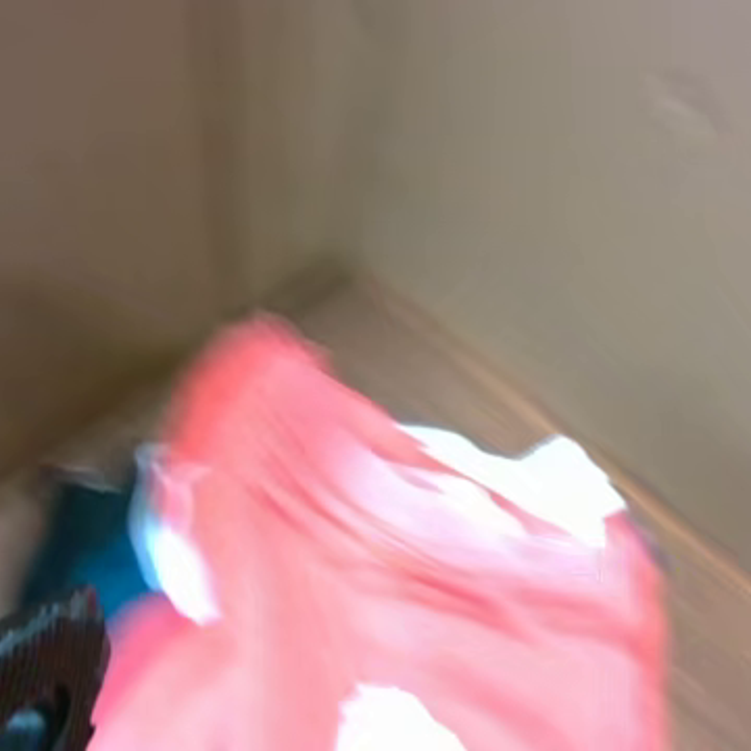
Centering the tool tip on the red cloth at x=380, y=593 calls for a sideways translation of 0.034 m left.
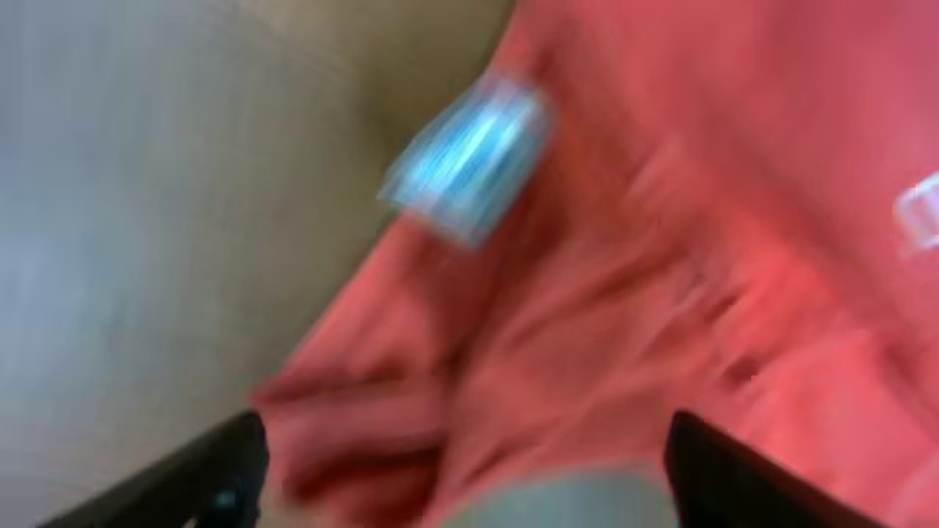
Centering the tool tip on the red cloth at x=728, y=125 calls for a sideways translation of 0.082 m right.
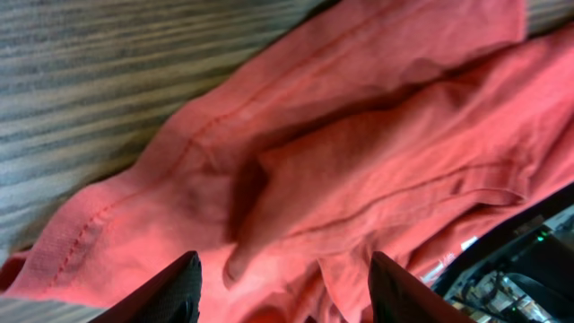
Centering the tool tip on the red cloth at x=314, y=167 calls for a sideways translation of 0.010 m right.
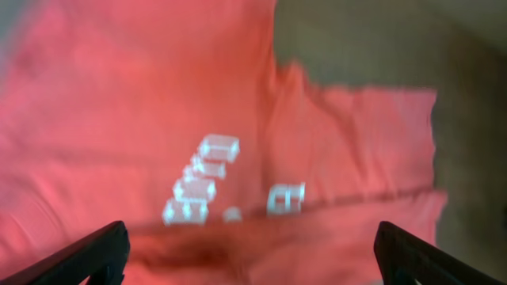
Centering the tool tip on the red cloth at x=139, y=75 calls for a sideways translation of 0.107 m left.
